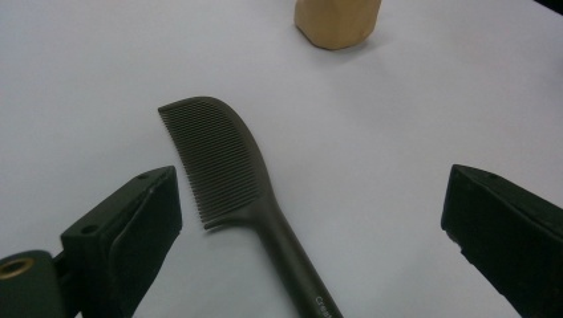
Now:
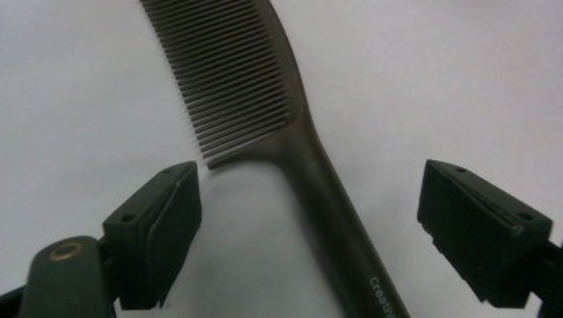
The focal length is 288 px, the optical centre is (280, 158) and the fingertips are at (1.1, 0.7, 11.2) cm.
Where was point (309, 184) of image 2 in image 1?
[271, 235]
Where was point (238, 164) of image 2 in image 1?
[226, 228]
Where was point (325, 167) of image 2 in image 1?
[285, 226]
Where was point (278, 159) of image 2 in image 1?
[252, 222]
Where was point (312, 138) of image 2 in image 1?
[275, 208]
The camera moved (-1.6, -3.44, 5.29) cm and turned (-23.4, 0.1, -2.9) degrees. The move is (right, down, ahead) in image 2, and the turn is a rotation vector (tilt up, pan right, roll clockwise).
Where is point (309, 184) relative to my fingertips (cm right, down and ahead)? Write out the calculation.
Same point in image 1: (271, 235)
Lens distortion: small
With the camera's turn undone = (271, 235) rotated by (23.4, -0.1, 2.9) degrees = (270, 115)
Shift in y = 115 - 184 = -69 px
Pixels from centre = 115 - 158 = -43 px
Depth = (focal length × move down - pixels from centre × move ahead) / shift = (288 × (-3.44) - (-43) × 5.29) / (-69) = (-990.72 - (-227.47)) / (-69) = -763.25 / (-69) = 11.1 cm
Right of the camera = (x - centre x) × depth / focal length = (309 - 280) × 11.1 / 288 = 1.1 cm
Down from the camera = (y - centre y) × depth / focal length = (184 - 158) × 11.1 / 288 = 1.0 cm
Offset = (right, down, depth) - fingertips = (1.1, 1.0, 11.1) - (1.1, 0.7, 11.2) = (0.0, 0.3, -0.1) cm
If I closed now, would that point be between the fingertips? yes
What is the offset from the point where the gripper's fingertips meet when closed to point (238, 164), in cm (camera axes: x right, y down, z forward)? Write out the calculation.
Same point in image 1: (226, 228)
Lens distortion: small
With the camera's turn undone = (226, 228) rotated by (23.4, -0.1, 2.9) degrees = (226, 106)
Shift in y = 106 - 164 = -58 px
Pixels from centre = 106 - 158 = -52 px
Depth = (focal length × move down - pixels from centre × move ahead) / shift = (288 × (-3.44) - (-52) × 5.29) / (-58) = (-990.72 - (-275.08)) / (-58) = -715.64 / (-58) = 12.3 cm
Right of the camera = (x - centre x) × depth / focal length = (238 - 280) × 12.3 / 288 = -1.8 cm
Down from the camera = (y - centre y) × depth / focal length = (164 - 158) × 12.3 / 288 = 0.3 cm
Offset = (right, down, depth) - fingertips = (-1.8, 0.3, 12.3) - (1.1, 0.7, 11.2) = (-2.9, -0.4, 1.1) cm
If I closed now, would that point be between the fingertips? maybe
